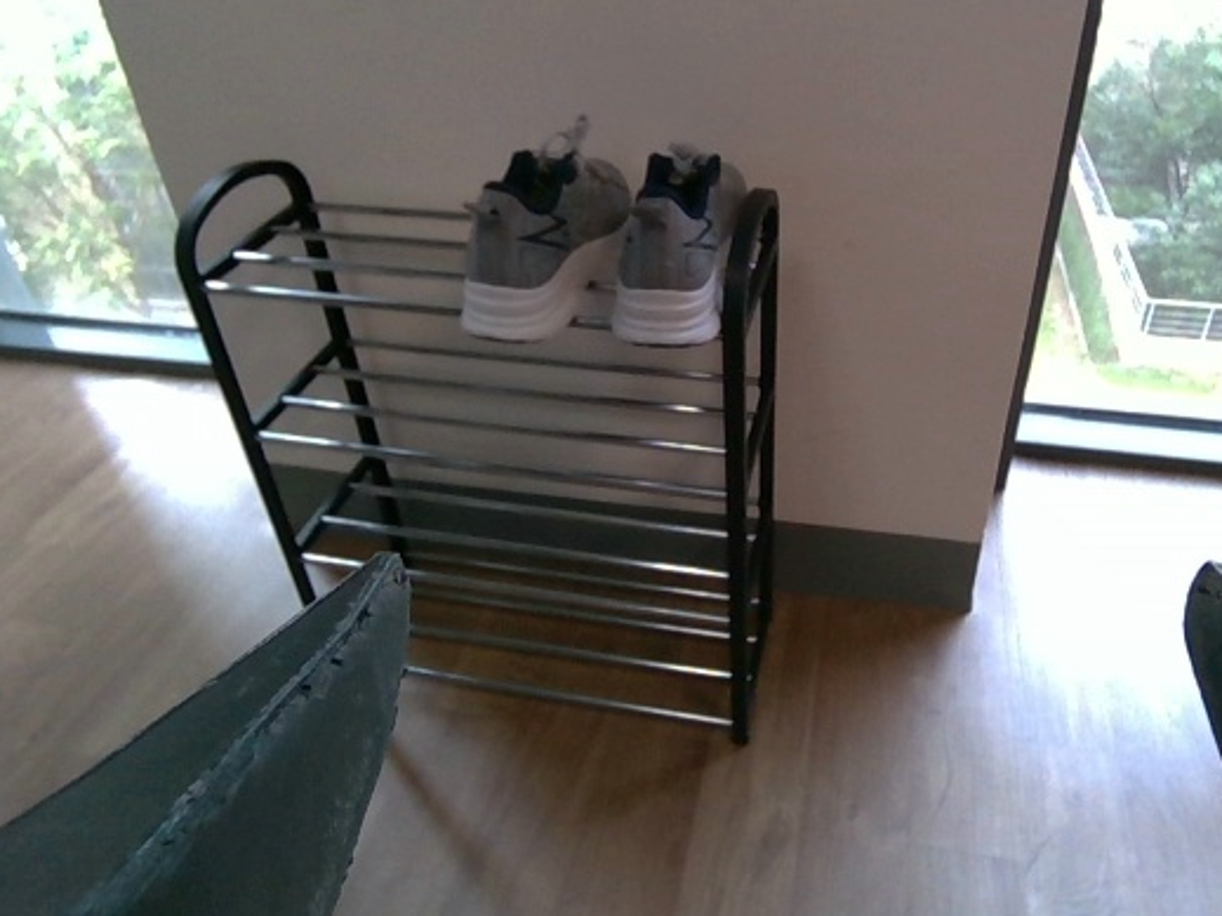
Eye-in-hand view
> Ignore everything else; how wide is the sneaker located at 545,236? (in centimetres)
The sneaker located at 545,236: about 10.0 centimetres.
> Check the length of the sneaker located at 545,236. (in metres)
close to 0.164 metres
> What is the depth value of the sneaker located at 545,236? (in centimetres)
It's roughly 67.7 centimetres from the lens.
